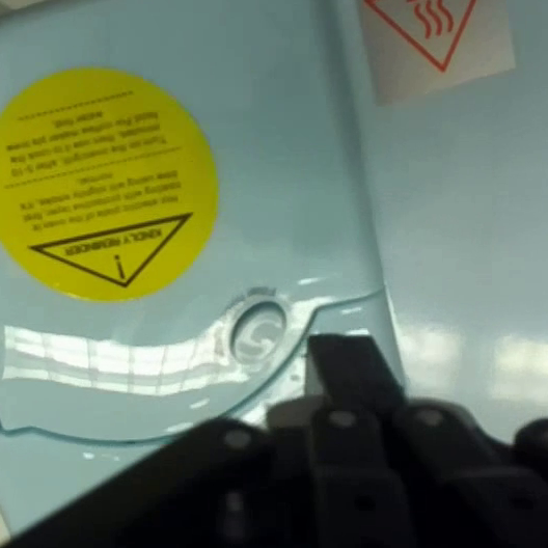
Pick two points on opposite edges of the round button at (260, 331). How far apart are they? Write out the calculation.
Real size ≈ 2.0 cm
Edges: (237, 360), (279, 308)
Apparent size = √((279 − 237)² + (360 − 308)²) = 67 px
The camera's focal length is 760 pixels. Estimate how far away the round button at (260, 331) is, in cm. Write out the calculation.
Distance = focal length × real size / apparent size = 760 × 2.0 / 67 = 22.7 cm
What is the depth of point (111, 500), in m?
0.106
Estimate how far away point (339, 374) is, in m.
0.147
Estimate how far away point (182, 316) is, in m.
0.217
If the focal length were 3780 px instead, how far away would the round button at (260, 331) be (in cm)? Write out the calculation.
Distance = focal length × real size / apparent size = 3780 × 2.0 / 67 = 112.8 cm
